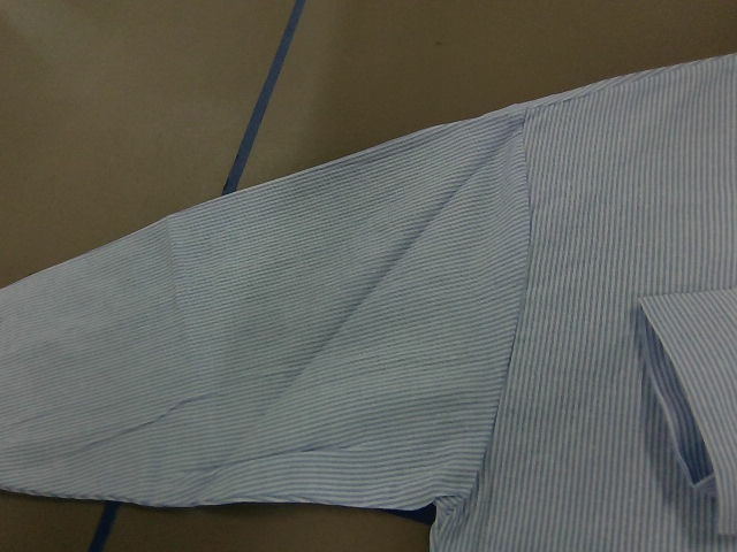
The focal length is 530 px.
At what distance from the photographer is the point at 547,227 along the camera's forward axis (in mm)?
282

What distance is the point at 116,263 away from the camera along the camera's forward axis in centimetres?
35.9

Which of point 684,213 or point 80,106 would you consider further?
point 80,106

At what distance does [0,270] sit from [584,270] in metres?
0.399

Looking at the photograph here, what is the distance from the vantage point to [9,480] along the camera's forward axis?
1.039 feet

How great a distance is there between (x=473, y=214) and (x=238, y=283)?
0.480ft

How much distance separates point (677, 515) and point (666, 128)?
0.192m

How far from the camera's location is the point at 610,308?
0.843 ft

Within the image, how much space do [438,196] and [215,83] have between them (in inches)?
8.18

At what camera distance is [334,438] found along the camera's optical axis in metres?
0.271

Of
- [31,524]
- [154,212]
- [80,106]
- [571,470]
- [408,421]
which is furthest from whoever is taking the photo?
[80,106]

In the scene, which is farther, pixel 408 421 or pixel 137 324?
pixel 137 324

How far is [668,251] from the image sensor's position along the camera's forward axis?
25.9cm

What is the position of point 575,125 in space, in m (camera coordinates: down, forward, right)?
(-0.084, 0.300, 0.116)

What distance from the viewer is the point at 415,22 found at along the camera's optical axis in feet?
1.207

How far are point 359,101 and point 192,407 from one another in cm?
21.9

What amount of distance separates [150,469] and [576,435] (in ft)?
0.734

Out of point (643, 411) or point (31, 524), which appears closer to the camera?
point (643, 411)

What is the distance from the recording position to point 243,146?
36.9 centimetres

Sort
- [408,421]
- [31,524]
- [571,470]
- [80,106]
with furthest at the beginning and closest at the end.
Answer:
[80,106], [31,524], [408,421], [571,470]

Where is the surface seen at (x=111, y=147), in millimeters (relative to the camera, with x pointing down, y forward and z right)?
(-97, 408, -198)

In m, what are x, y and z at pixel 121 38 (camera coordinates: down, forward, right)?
(-0.205, 0.460, -0.215)

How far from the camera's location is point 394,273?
0.979 feet
